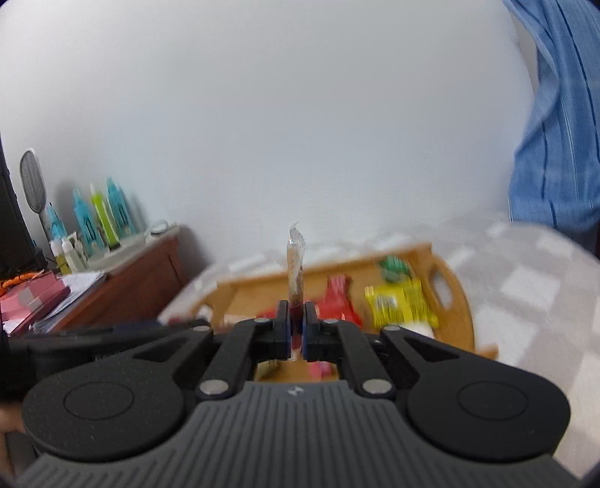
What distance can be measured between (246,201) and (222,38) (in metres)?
0.434

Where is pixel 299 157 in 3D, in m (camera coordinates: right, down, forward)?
(0.007, -0.192, 0.638)

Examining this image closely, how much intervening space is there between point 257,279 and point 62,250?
0.527 meters

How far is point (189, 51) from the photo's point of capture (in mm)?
572

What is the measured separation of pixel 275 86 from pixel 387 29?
0.988ft

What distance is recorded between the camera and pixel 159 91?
24.65 inches

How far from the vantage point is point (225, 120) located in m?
0.632

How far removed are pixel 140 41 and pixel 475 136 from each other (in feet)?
3.097

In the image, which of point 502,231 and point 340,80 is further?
point 340,80

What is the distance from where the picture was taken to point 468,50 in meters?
0.459

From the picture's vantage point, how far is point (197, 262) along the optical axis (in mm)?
798

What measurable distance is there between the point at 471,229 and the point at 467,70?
38.3 centimetres

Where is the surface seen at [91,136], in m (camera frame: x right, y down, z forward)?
(-0.691, -0.344, 0.710)

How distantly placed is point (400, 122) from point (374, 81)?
4.41 inches

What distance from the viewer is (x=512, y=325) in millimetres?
228

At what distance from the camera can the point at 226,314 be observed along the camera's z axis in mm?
414

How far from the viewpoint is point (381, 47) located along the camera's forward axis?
0.505 m

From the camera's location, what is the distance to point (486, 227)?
0.482 m

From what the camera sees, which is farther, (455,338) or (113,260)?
(113,260)

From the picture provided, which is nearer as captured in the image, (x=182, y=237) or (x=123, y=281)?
(x=123, y=281)

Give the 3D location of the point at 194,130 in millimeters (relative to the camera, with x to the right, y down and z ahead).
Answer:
(-264, -281, 654)

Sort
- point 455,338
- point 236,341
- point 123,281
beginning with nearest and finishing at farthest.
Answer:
point 236,341 < point 455,338 < point 123,281

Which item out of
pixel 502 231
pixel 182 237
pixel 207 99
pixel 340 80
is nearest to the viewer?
pixel 502 231
